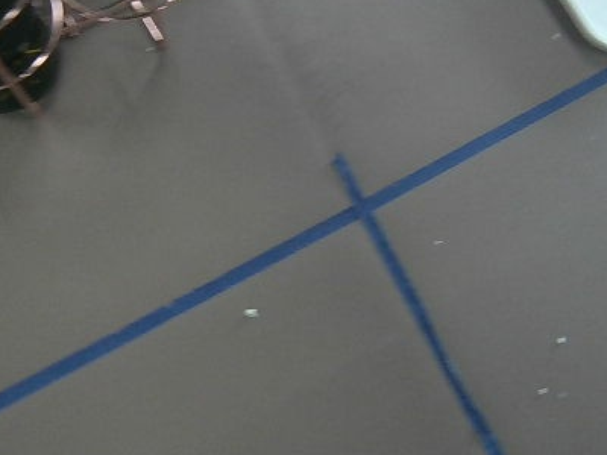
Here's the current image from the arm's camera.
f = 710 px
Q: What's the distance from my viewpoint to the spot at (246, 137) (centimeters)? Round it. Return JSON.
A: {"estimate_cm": 47}
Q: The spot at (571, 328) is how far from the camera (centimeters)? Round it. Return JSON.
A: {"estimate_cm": 46}
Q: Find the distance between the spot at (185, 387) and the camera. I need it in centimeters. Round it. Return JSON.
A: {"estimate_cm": 44}
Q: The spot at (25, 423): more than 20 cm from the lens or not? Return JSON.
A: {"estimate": true}
